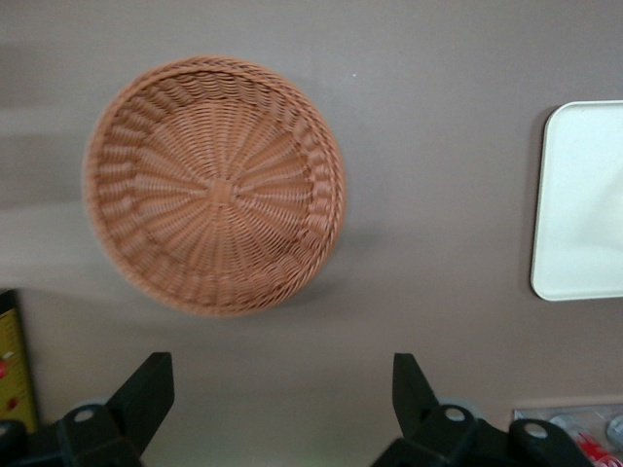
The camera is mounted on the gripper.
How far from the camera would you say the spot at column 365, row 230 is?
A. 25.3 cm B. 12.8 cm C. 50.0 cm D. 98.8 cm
C.
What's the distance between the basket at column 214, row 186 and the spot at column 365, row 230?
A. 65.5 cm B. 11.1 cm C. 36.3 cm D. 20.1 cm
D.
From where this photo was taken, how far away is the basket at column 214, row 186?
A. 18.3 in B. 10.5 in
A.
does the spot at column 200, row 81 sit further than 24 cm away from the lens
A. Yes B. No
A.
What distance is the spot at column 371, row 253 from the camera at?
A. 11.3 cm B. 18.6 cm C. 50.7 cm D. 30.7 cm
C.
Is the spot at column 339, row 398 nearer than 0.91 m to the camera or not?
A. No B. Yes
B.
